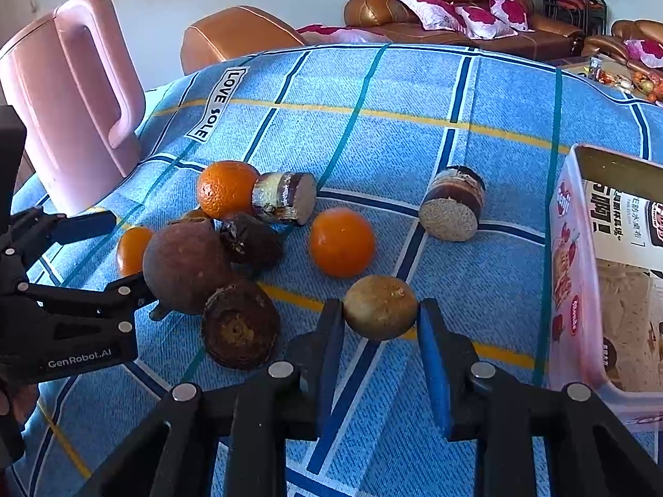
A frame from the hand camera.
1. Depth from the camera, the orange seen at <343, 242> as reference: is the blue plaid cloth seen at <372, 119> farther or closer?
farther
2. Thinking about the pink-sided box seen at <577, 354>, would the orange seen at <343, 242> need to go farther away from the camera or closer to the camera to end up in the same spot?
closer
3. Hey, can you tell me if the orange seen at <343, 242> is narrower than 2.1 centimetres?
no
